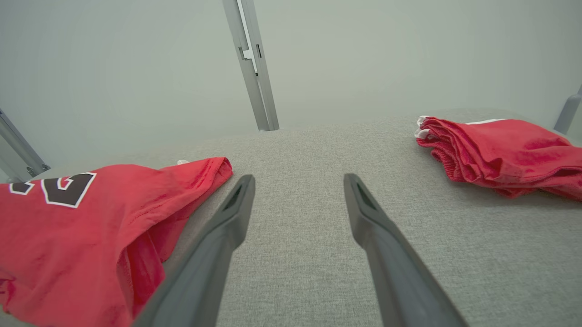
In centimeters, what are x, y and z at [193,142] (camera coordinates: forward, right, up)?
(45.9, -19.9, 4.3)

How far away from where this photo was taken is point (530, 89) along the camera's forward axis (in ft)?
2.11

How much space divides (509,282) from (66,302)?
34.5 cm

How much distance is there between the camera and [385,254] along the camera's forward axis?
7.0cm

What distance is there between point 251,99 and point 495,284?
2.300 feet

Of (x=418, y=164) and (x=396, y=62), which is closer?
(x=418, y=164)

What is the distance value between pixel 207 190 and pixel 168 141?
2.252 feet

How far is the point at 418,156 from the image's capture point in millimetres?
294

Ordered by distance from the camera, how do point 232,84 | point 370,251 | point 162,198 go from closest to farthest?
point 370,251 → point 162,198 → point 232,84

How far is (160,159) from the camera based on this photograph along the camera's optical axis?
0.41 metres

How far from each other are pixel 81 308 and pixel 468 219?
0.34m

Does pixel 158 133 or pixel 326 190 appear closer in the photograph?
pixel 326 190

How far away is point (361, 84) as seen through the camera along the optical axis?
2.202 feet

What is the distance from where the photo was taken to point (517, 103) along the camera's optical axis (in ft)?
2.20

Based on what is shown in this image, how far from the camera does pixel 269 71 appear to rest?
0.67 metres

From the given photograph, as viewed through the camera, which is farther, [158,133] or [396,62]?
[158,133]

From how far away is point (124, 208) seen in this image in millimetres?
196

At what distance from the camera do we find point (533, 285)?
15.1cm

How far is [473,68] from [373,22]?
12.83 inches

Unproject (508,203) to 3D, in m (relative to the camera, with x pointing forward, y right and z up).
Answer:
(0.211, 0.212, -0.039)

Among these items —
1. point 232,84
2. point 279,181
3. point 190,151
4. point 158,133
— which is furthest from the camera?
point 158,133

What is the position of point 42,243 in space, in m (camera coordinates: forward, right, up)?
(0.197, -0.233, -0.075)

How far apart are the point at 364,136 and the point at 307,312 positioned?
0.28m
